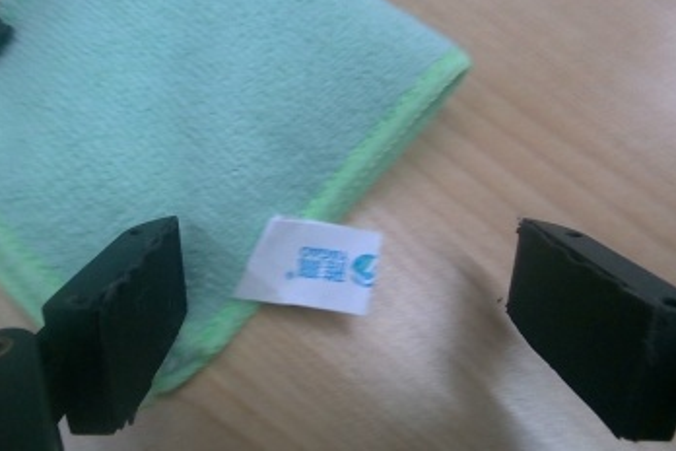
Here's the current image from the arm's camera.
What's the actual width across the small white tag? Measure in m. 0.022 m
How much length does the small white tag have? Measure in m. 0.032 m
